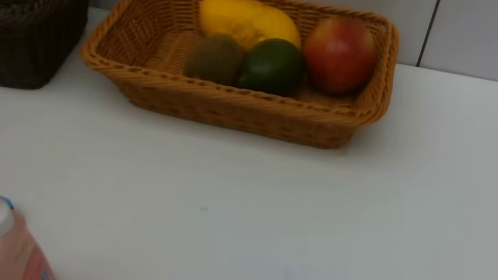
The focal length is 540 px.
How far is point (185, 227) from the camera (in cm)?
47.6
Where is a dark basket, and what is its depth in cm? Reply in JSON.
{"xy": [41, 7], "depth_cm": 52.5}
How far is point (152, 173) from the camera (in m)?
0.516
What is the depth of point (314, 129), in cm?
53.0
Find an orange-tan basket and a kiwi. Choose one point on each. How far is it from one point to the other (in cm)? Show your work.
Orange-tan basket: at (140, 47), depth ≈ 61.3 cm
Kiwi: at (214, 59), depth ≈ 54.7 cm
Difference in the image plane ≈ 9.6 cm
Depth difference = 61.3 - 54.7 = 6.6 cm
Total distance = sqrt(difference in the image plane^2 + depth difference^2) = sqrt(9.6^2 + 6.6^2) = 11.6 cm
